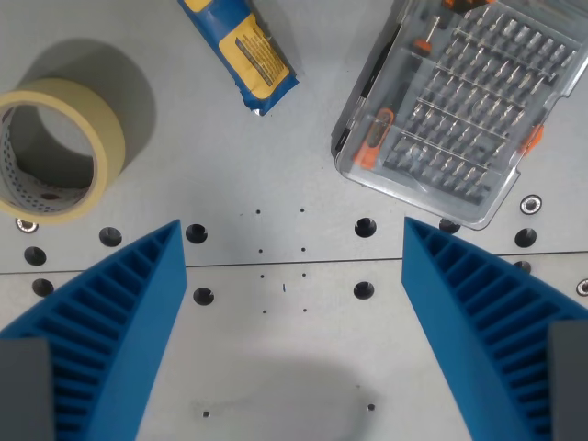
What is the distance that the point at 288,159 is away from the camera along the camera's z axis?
0.43 metres

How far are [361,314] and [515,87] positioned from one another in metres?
0.22

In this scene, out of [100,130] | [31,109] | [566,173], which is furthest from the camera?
[566,173]

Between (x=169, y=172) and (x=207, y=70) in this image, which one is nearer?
(x=207, y=70)

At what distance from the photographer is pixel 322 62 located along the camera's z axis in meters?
0.41

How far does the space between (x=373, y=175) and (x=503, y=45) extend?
0.13 meters

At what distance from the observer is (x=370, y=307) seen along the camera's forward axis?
49.1 cm

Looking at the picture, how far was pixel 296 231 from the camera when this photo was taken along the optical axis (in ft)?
1.51

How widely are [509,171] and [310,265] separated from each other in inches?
6.87

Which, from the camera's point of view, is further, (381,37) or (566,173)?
(566,173)

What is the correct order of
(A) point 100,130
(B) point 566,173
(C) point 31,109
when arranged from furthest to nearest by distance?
1. (B) point 566,173
2. (C) point 31,109
3. (A) point 100,130

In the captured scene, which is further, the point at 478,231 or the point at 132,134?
the point at 478,231

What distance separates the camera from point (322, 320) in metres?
0.49

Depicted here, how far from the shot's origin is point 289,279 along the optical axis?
47.9cm

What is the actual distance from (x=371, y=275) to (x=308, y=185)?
99 mm

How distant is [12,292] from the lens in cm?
48.1

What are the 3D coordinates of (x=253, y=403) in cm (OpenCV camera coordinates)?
(-4.2, 16.9, 53.2)

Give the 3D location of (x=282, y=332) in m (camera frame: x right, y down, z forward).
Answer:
(-0.013, 0.095, 0.500)

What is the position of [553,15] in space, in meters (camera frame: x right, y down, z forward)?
(0.173, -0.143, 0.378)

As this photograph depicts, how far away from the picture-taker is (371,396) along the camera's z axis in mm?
529

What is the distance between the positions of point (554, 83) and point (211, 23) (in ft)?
0.80

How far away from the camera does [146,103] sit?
415 mm

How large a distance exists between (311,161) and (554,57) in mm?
186
